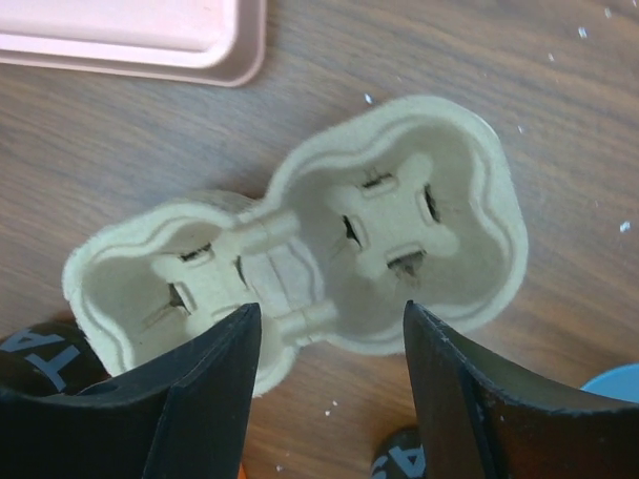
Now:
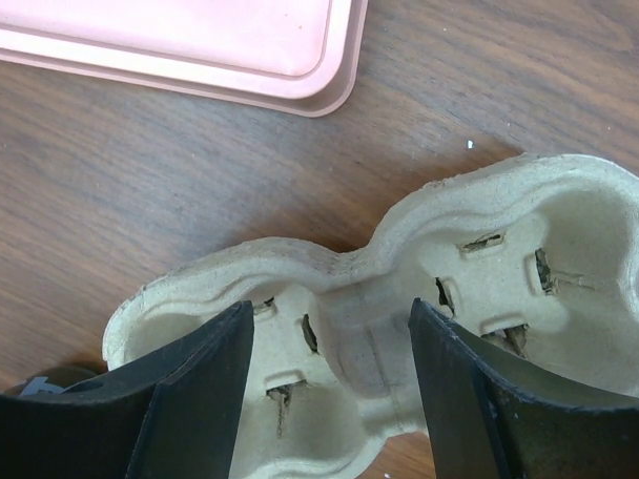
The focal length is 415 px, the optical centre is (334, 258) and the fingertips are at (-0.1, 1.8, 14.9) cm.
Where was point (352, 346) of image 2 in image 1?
[259, 272]
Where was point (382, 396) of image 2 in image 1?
[289, 312]
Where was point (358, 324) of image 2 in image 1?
[262, 252]
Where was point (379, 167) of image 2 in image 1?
[293, 125]
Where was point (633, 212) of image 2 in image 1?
[470, 140]
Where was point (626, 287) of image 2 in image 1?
[476, 205]
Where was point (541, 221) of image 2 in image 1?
[426, 159]
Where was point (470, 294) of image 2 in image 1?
[373, 228]
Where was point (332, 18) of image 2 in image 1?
out of view
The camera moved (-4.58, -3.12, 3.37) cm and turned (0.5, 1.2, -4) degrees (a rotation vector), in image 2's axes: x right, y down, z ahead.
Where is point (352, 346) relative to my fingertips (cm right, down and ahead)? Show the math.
Same point in image 1: (259, 272)
Lens distortion: small
Without the rotation = (259, 272) rotated by (-0.5, -1.2, 4) degrees = (249, 270)
Parallax in x = 249 - 352 = -103 px
Pixels from centre = 249 - 334 = -85 px
Depth = (focal length × move right - pixels from centre × move ahead) / parallax = (415 × (-4.58) - (-85) × 3.37) / (-103) = (-1900.7 - (-286.45)) / (-103) = -1614.25 / (-103) = 15.7 cm
Right of the camera = (x - centre x) × depth / focal length = (352 - 334) × 15.7 / 415 = 0.7 cm
Down from the camera = (y - centre y) × depth / focal length = (346 - 258) × 15.7 / 415 = 3.3 cm
From the fingertips = (right, down, depth) - fingertips = (0.7, 3.3, 15.7) - (-0.1, 1.8, 14.9) = (0.8, 1.5, 0.8) cm
Would closing now pinch that exact spot? maybe
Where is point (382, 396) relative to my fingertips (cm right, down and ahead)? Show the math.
Same point in image 1: (289, 312)
Lens distortion: small
Without the rotation = (289, 312) rotated by (-0.5, -1.2, 4) degrees = (276, 312)
Parallax in x = 276 - 382 = -106 px
Pixels from centre = 276 - 334 = -58 px
Depth = (focal length × move right - pixels from centre × move ahead) / parallax = (415 × (-4.58) - (-58) × 3.37) / (-106) = (-1900.7 - (-195.46)) / (-106) = -1705.24 / (-106) = 16.1 cm
Right of the camera = (x - centre x) × depth / focal length = (382 - 334) × 16.1 / 415 = 1.9 cm
Down from the camera = (y - centre y) × depth / focal length = (396 - 258) × 16.1 / 415 = 5.4 cm
From the fingertips = (right, down, depth) - fingertips = (1.9, 5.4, 16.1) - (-0.1, 1.8, 14.9) = (2.0, 3.6, 1.2) cm
Would closing now pinch that exact spot? no
